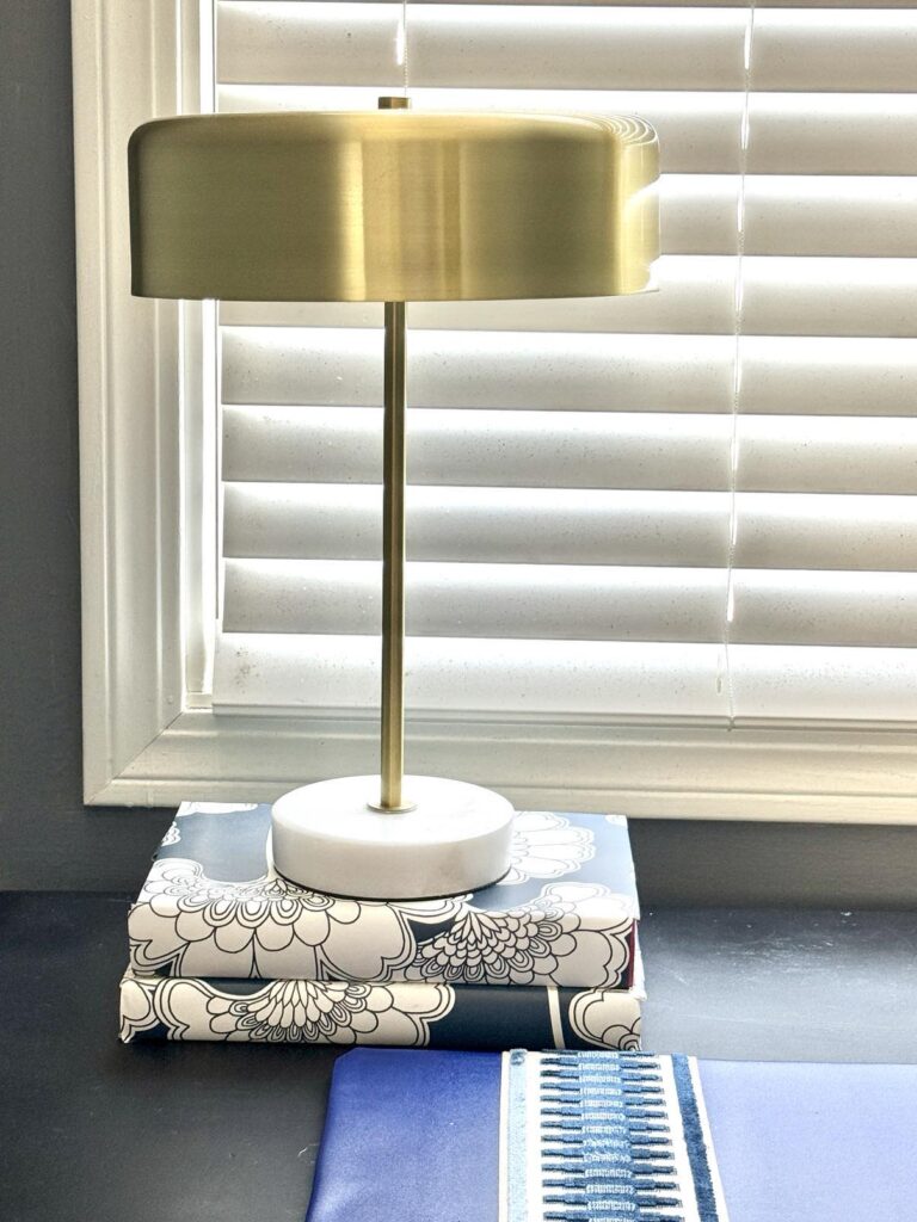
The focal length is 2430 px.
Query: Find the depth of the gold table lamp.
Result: 1.18 m
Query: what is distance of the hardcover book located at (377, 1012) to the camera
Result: 1.31 m
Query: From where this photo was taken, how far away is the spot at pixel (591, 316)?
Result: 1.49 m
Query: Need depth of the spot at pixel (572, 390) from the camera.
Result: 1.50 m
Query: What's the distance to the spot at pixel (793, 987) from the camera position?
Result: 1.40 m
